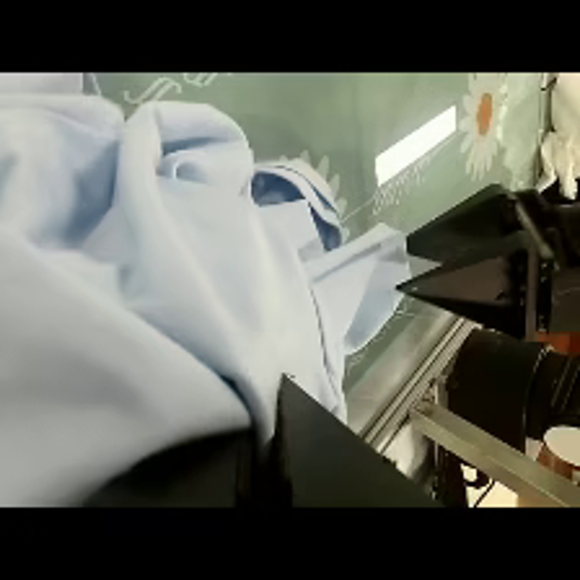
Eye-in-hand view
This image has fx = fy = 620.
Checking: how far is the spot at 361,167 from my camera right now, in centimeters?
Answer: Close to 41.9 cm.
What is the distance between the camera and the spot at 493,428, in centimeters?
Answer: I'd estimate 55.6 cm.
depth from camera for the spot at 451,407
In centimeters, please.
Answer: Close to 58.3 cm.
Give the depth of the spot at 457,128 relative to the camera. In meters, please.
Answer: 0.538 m or so.
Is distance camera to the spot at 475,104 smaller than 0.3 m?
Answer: no
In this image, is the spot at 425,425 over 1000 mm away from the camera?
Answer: no
